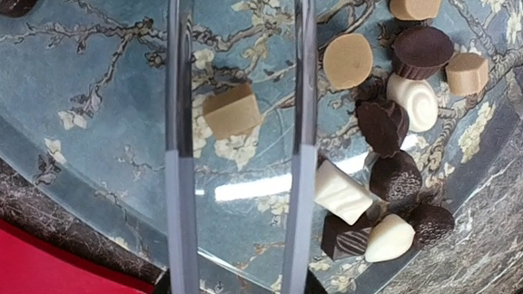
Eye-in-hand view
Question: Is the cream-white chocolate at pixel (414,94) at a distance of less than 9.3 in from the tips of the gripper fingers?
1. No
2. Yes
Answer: 2.

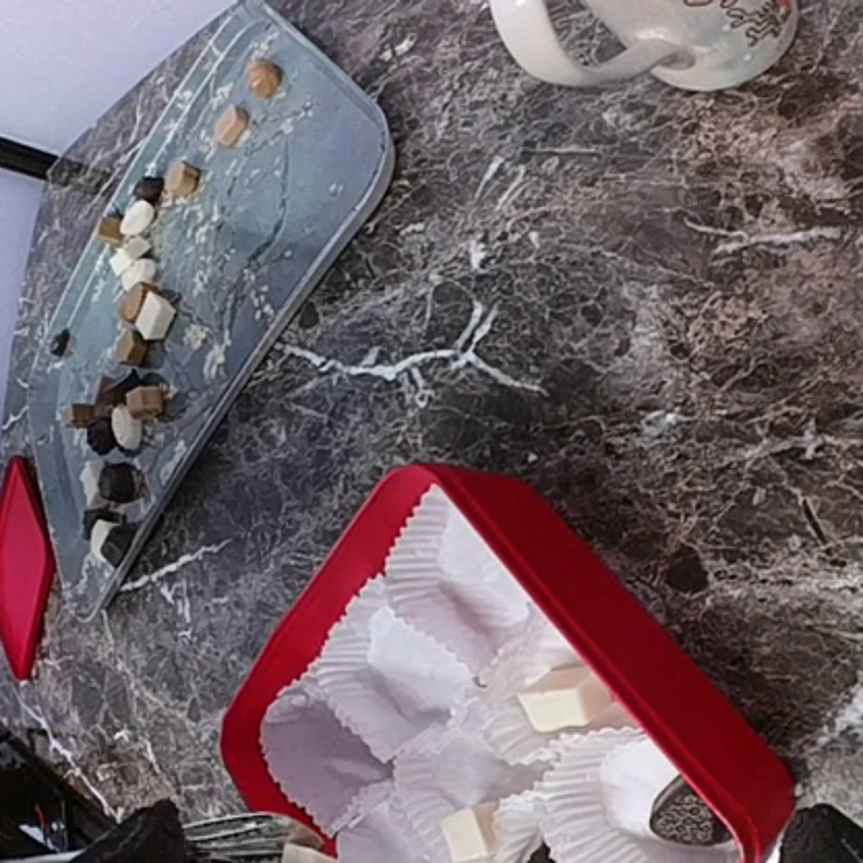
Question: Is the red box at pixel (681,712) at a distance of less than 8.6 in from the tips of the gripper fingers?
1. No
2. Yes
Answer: 2.

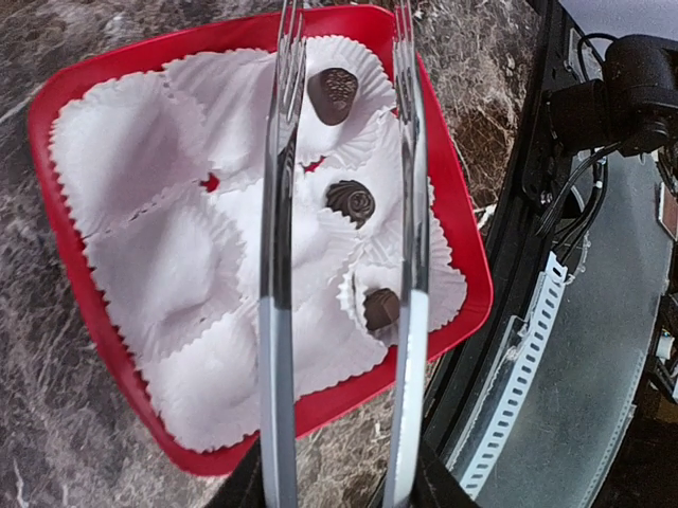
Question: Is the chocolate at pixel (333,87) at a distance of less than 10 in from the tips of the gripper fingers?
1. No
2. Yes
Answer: 2.

